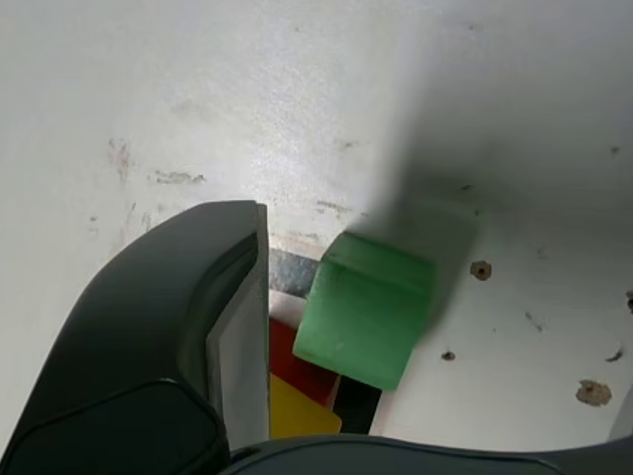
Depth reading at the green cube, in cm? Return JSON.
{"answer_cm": 19.7}

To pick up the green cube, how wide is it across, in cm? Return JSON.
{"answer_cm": 4.0}

